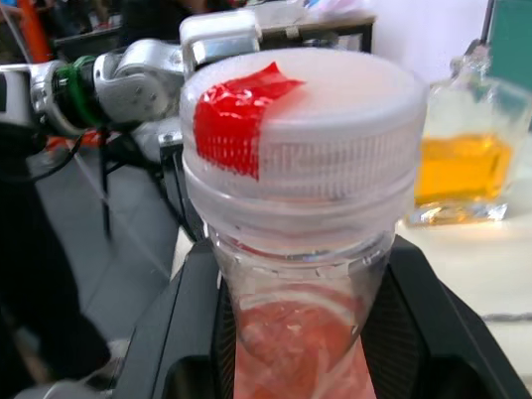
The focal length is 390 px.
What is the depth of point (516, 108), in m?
0.31
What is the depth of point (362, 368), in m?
0.08
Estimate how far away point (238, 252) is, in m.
0.06
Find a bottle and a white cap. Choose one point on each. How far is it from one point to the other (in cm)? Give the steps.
Bottle: pixel (302, 224), depth ~ 5.8 cm
White cap: pixel (325, 201), depth ~ 5.6 cm
Difference across the image ~ 0.5 cm
Depth difference = 5.8 - 5.6 = 0.2 cm
Distance = sqrt(difference across the image**2 + depth difference**2) = sqrt(0.5**2 + 0.2**2) = 0.5 cm
